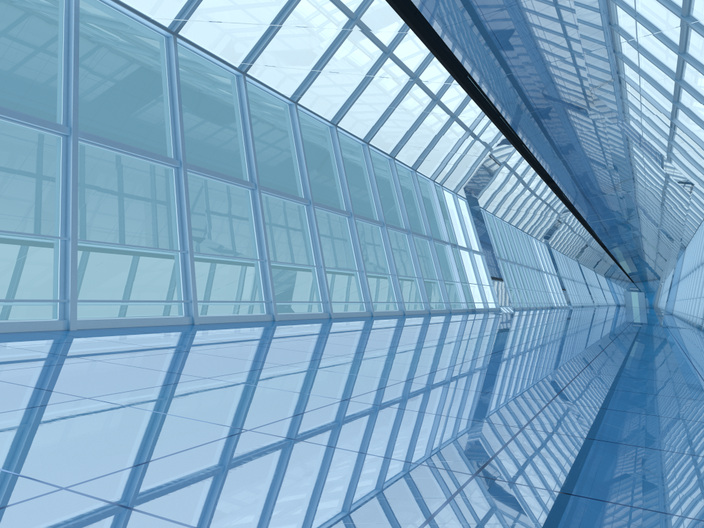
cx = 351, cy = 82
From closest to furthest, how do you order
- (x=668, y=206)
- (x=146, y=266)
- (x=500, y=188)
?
1. (x=500, y=188)
2. (x=668, y=206)
3. (x=146, y=266)

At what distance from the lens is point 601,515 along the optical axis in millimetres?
1823

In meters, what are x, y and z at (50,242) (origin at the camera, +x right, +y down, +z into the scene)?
(-25.46, 13.49, 49.15)

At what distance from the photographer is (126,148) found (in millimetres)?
7968

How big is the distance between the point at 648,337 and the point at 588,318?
1001cm

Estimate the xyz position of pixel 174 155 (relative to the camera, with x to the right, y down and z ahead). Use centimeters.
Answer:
(-273, 111, 895)

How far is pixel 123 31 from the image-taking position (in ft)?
179

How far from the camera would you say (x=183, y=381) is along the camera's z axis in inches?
144

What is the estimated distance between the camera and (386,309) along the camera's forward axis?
32.1 m

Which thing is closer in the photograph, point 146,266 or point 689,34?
point 689,34

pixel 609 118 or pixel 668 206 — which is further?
pixel 668 206

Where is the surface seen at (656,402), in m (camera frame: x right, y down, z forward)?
(2.08, 2.18, 3.97)

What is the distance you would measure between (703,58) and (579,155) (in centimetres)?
492

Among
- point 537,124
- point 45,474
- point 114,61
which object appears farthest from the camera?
point 114,61

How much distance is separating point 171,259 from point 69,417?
45006 millimetres

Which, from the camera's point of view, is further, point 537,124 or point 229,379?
point 537,124

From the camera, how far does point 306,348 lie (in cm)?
591

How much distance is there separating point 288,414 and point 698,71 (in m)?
8.80

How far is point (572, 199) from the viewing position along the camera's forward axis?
1826cm

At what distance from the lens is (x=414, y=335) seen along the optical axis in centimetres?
831

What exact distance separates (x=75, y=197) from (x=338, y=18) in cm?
377

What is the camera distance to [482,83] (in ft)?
28.4

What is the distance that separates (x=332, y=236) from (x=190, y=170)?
28.1 m
